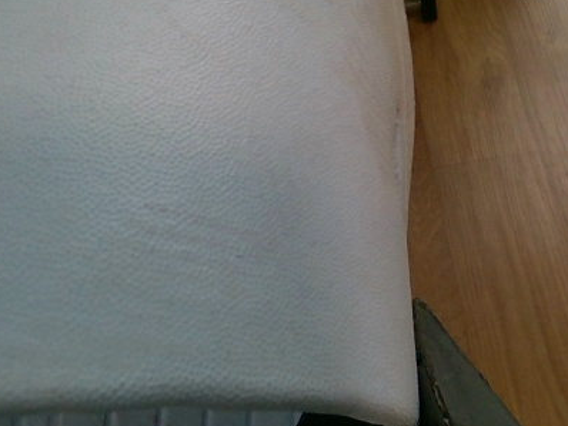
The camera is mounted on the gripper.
Find the distance between the spot at (311, 9) and the camera. Use mm. Format: JSON Answer: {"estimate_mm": 81}
i need the depth for the spot at (179, 23)
Use mm. Format: JSON Answer: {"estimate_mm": 70}
What depth would a depth sensor at the camera report for the spot at (287, 356), in mm? Format: JSON Answer: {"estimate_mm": 64}
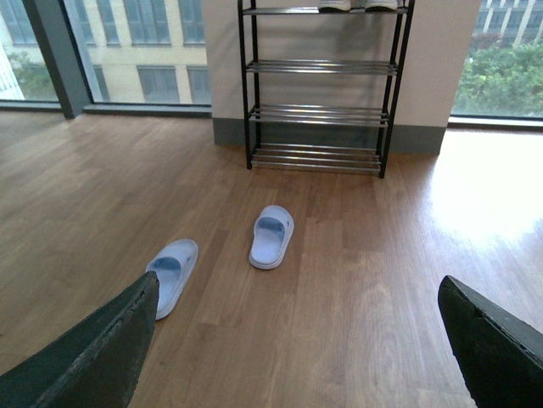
Find the distance between the spot at (465, 295) and the camera. Use mm. Format: JSON Answer: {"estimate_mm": 88}
i need the depth for the spot at (470, 258)
Use mm. Format: JSON Answer: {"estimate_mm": 861}
What depth would a depth sensor at the camera report for the spot at (254, 198), in mm? Format: JSON Answer: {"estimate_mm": 1135}
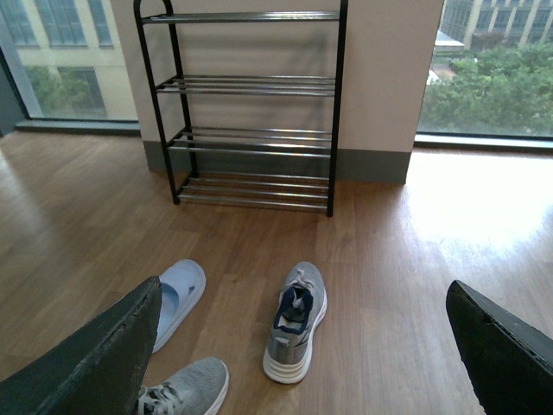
Find the distance between the spot at (319, 99) and the camera. Use mm. Format: JSON Answer: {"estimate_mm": 1103}
i need the depth for the spot at (428, 144)
Use mm. Format: JSON Answer: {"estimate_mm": 1500}
What depth would a depth sensor at the camera report for the spot at (282, 332), in mm? Format: JSON Answer: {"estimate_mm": 613}
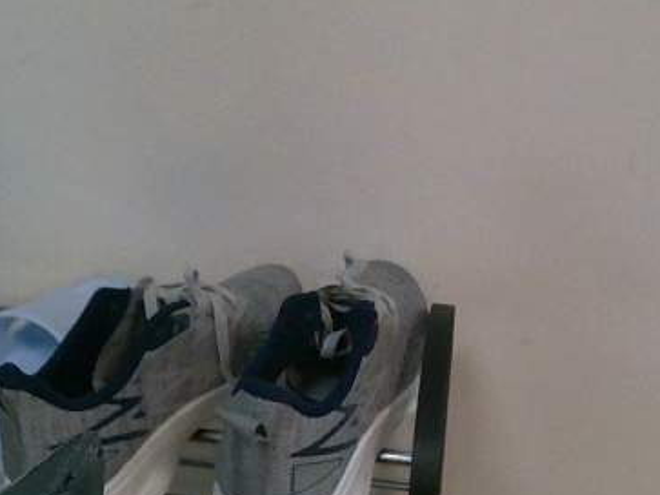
Find the distance between the spot at (553, 361) and the camera. Use mm. Format: JSON Answer: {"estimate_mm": 616}
i need the depth for the spot at (335, 319)
Use mm. Format: JSON Answer: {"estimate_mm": 483}
What depth would a depth sensor at the camera report for the spot at (77, 348), in mm? Format: JSON Answer: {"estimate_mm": 447}
